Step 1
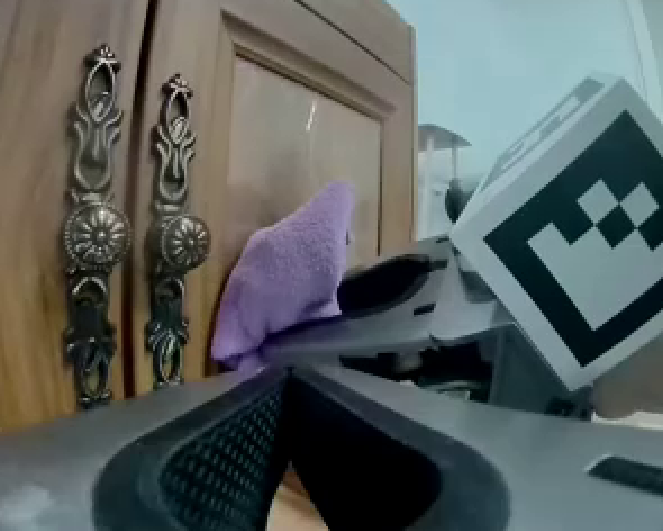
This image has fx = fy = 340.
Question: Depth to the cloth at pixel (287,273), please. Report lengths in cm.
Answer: around 15.9 cm

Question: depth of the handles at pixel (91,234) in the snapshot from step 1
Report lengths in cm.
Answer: around 9.2 cm

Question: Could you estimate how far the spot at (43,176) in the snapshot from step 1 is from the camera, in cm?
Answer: around 9.0 cm

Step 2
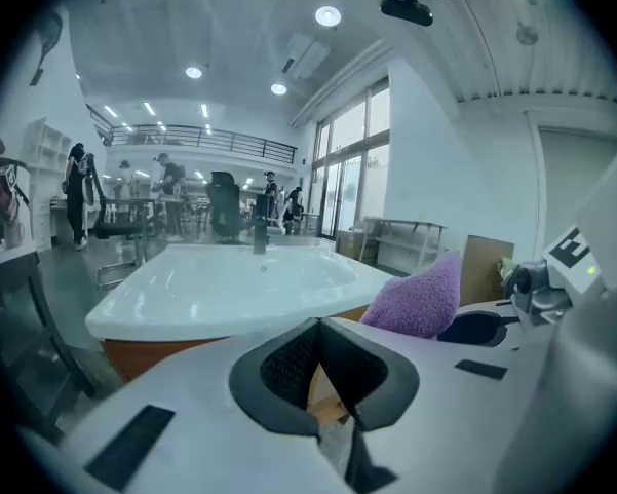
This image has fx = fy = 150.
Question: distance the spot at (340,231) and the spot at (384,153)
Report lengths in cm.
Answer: around 213.4 cm

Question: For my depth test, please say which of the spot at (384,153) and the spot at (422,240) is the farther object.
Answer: the spot at (384,153)

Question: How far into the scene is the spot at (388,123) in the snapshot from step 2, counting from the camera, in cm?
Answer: around 261.6 cm

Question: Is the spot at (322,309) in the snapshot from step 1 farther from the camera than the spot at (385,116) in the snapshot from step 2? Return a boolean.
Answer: false

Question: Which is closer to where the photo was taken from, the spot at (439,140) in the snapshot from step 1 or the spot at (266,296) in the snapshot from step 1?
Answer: the spot at (266,296) in the snapshot from step 1

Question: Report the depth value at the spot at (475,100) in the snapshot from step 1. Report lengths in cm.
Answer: around 211.5 cm

